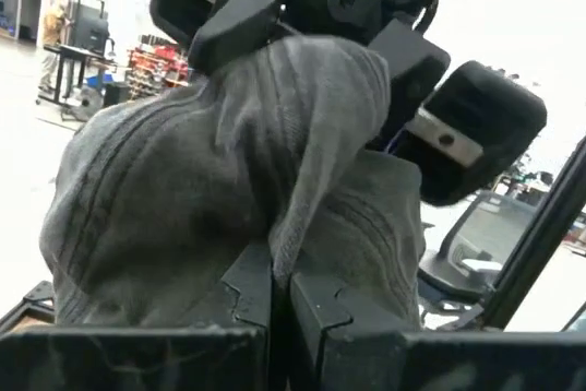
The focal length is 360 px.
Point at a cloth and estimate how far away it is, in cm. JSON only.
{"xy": [224, 164], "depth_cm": 10.4}
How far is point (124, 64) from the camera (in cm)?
515.7
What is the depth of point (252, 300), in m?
0.067
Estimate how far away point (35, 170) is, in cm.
313.5
